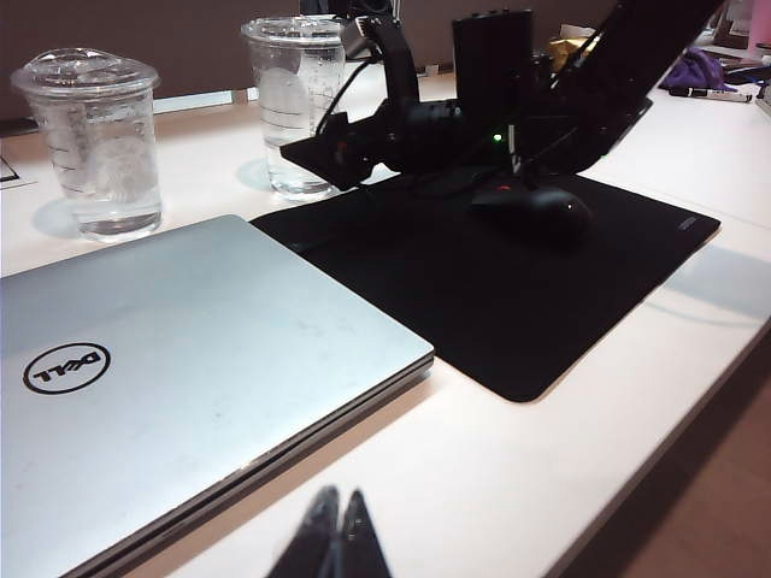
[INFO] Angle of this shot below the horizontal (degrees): 33
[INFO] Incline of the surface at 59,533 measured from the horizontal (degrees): 1
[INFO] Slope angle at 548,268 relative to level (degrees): 0
